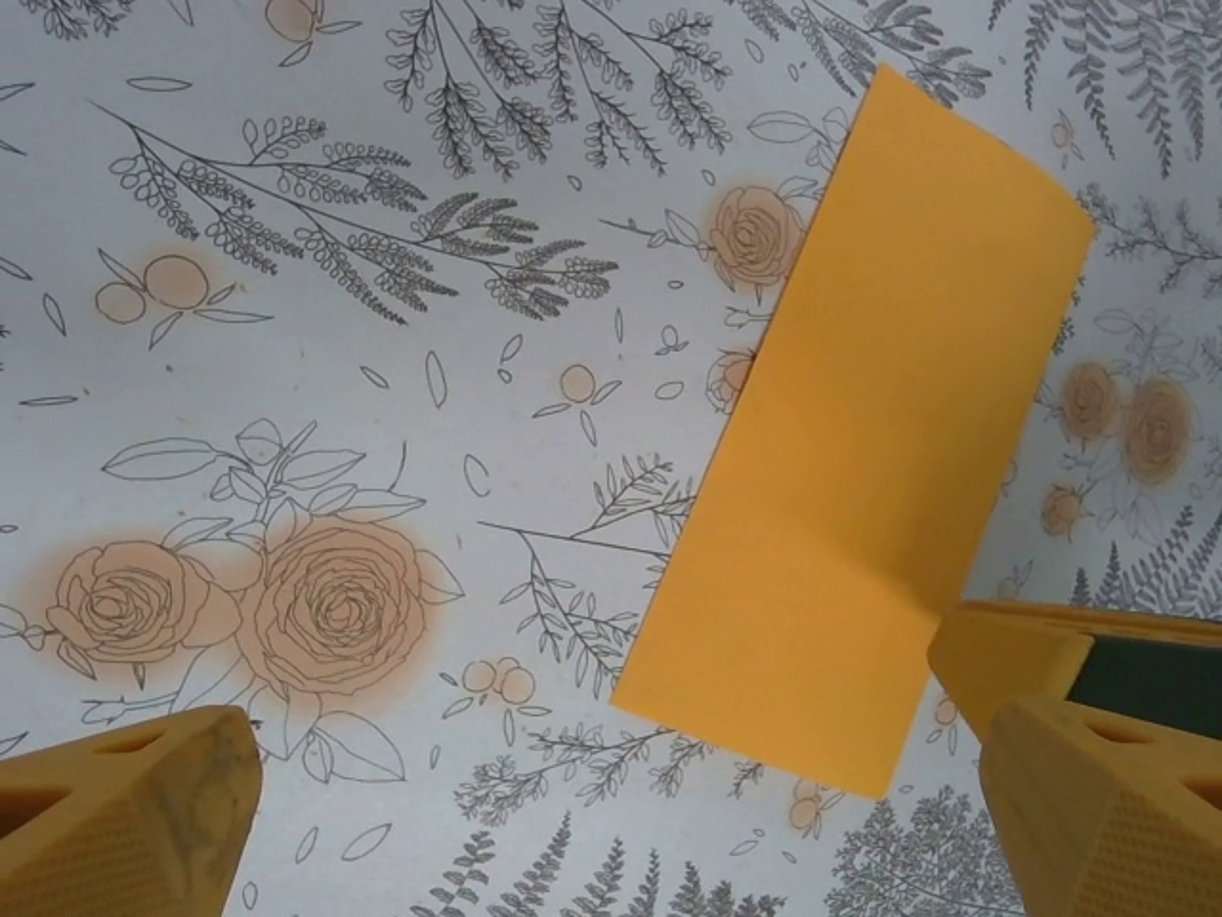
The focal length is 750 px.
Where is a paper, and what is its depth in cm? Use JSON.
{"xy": [829, 539], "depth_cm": 22.3}
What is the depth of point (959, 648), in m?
0.182
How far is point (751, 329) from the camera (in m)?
0.206
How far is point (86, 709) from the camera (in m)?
0.154
